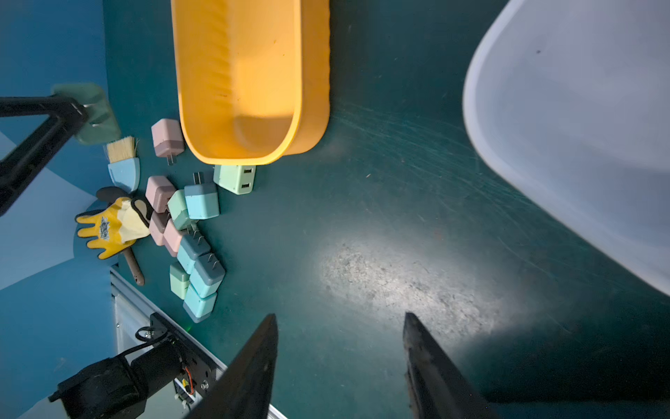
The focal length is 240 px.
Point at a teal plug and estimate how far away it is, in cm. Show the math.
Pixel: (201, 194)
Opposite edges: (197, 172), (205, 219)
Span in the image = √((205 − 197)² + (219 − 172)²) = 48 px
True span ≈ 6.3 cm
Distance from the camera = focal length × true span / span in the image = 240 × 6.3 / 48 = 31.5 cm
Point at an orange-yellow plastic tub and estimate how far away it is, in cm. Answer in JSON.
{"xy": [252, 50], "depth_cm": 27.5}
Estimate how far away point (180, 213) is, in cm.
34.7
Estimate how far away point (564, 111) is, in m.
0.154
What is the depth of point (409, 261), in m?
0.215
